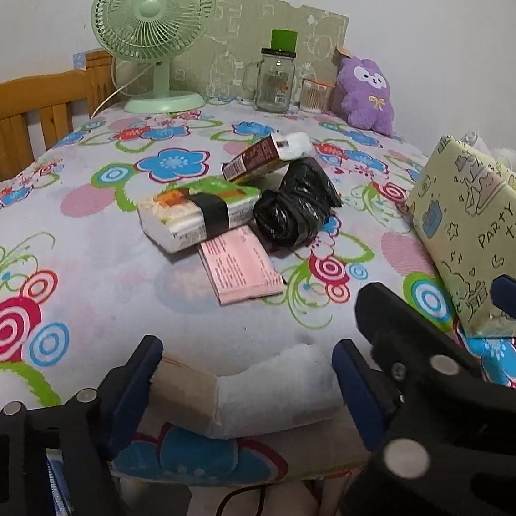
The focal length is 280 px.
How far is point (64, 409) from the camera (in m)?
0.061
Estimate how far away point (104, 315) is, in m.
0.140
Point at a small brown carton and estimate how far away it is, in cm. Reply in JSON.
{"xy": [255, 163], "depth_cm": 21.5}
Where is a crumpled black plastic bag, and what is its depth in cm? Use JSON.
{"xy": [295, 210], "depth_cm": 17.1}
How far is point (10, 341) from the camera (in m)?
0.114
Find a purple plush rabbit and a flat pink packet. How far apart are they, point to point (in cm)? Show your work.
Purple plush rabbit: at (367, 94), depth ≈ 49.6 cm
Flat pink packet: at (241, 270), depth ≈ 16.4 cm
Offset across the image ≈ 47.0 cm
Depth offset = 49.6 - 16.4 = 33.2 cm
Distance = √(offset across the image² + depth offset²) = √(47.0² + 33.2²) = 57.5 cm
